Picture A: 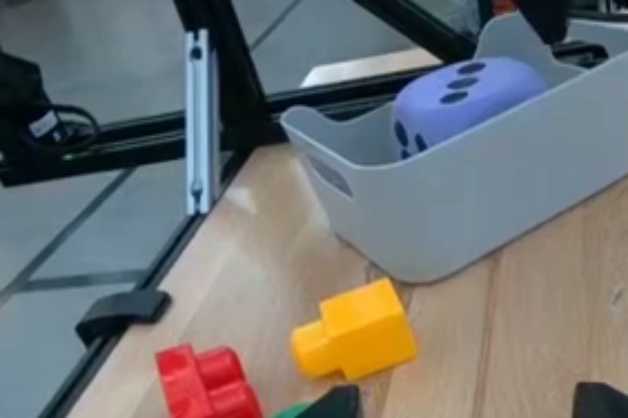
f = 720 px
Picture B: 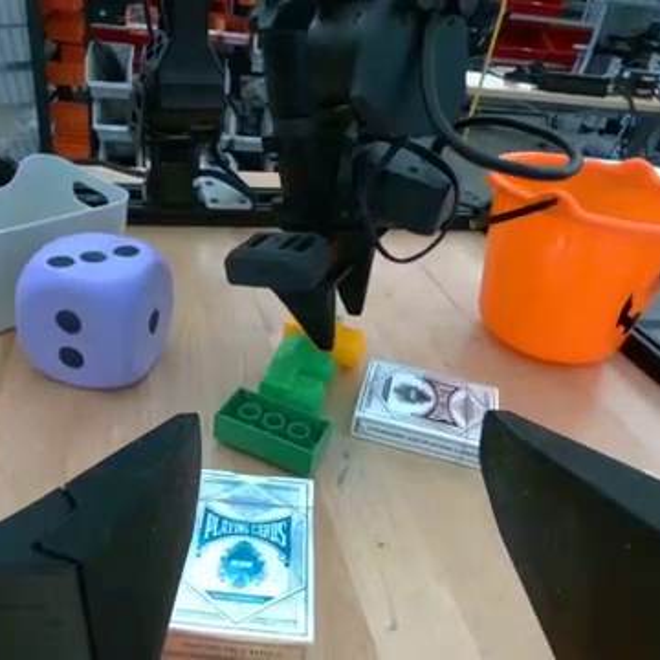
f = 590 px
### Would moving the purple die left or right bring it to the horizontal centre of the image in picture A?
left

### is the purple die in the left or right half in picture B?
left

